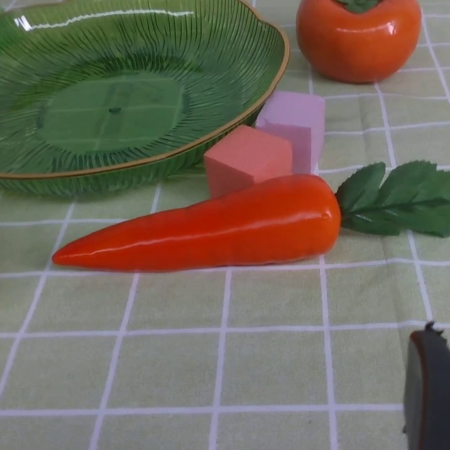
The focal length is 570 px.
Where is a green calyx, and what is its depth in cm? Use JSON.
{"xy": [417, 202], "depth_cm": 26.7}
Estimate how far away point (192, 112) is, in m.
0.401
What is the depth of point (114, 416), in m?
0.239
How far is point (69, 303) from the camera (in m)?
0.284
